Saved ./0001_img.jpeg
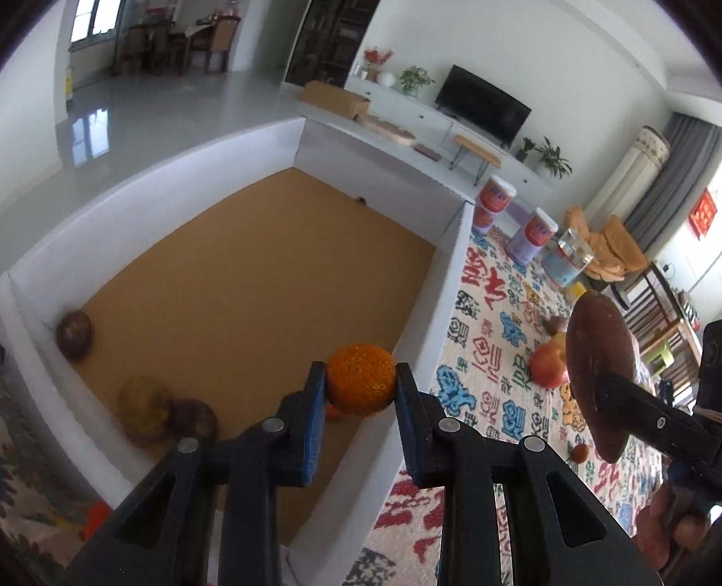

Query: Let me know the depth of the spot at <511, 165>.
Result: about 2281 mm
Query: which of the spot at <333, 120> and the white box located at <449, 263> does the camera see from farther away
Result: the spot at <333, 120>
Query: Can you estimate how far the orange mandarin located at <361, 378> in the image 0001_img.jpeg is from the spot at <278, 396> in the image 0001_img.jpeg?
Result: about 147 mm
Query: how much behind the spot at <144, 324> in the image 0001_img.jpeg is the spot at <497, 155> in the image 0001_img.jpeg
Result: about 2077 mm
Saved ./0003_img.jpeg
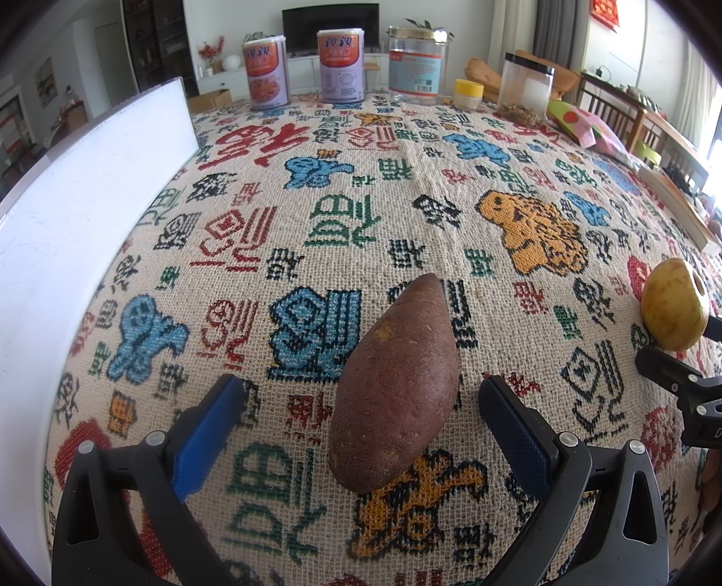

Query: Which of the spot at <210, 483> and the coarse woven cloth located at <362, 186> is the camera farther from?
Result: the coarse woven cloth located at <362, 186>
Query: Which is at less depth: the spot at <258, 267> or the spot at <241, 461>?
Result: the spot at <241, 461>
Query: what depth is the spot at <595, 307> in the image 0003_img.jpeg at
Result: about 135 mm
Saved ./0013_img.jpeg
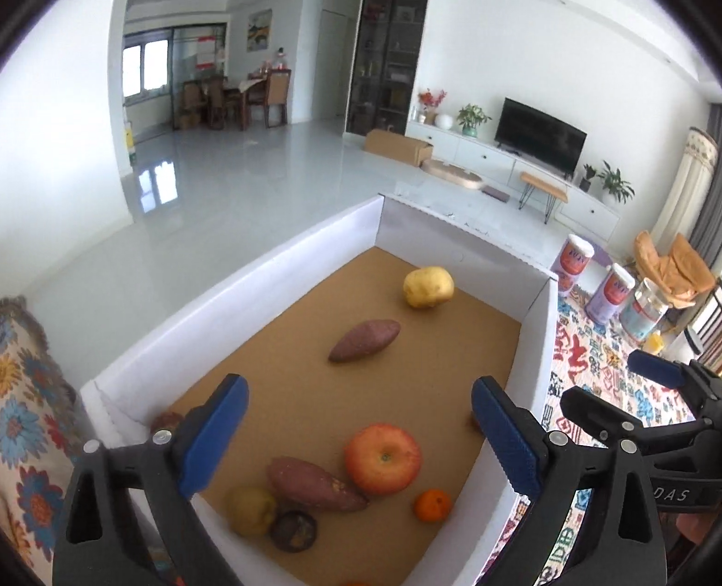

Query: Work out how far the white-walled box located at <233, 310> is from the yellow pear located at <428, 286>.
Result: about 240 mm
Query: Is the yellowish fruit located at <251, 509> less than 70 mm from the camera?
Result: no
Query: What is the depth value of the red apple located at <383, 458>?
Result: about 196 mm
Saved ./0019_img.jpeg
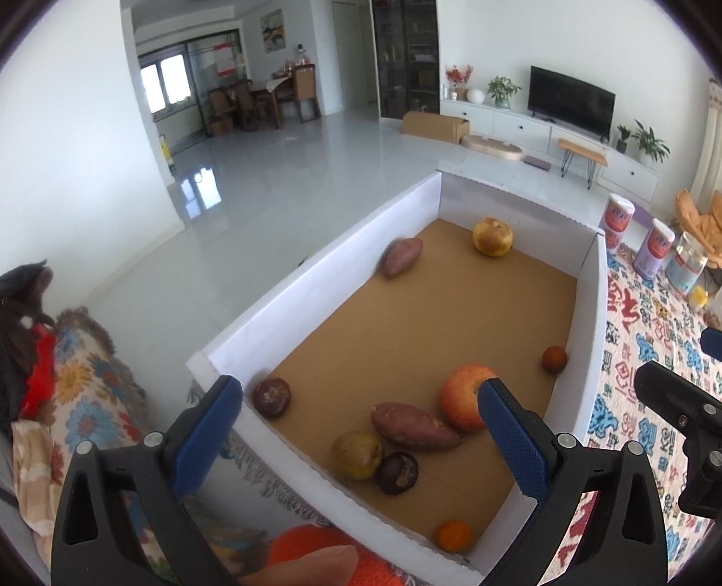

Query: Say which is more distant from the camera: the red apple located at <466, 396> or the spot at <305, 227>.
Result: the spot at <305, 227>
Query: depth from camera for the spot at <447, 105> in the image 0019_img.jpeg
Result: about 2423 mm
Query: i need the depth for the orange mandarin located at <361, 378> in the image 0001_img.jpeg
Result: about 108 mm
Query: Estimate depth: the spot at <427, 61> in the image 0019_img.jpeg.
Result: about 2201 mm
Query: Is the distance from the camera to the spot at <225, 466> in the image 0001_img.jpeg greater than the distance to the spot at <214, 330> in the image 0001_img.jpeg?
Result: no
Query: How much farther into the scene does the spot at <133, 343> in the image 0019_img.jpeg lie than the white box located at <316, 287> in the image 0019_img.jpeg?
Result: about 699 mm
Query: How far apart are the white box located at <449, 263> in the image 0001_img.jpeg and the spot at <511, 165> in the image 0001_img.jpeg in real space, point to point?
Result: about 2719 mm
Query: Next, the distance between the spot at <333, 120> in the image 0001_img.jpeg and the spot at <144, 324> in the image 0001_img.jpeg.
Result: about 2600 mm
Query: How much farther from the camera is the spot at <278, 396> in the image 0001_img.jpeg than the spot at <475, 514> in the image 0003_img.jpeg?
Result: 147 mm
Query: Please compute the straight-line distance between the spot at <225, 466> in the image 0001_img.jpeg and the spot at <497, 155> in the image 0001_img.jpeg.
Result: about 2940 mm
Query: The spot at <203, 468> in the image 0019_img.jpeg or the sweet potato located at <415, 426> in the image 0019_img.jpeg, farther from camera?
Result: the sweet potato located at <415, 426> in the image 0019_img.jpeg
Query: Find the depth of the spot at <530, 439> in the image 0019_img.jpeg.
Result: about 63 mm
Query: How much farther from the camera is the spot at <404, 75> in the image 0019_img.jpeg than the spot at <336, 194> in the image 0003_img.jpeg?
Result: 2287 mm
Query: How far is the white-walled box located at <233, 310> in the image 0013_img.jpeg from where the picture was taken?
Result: about 268 mm
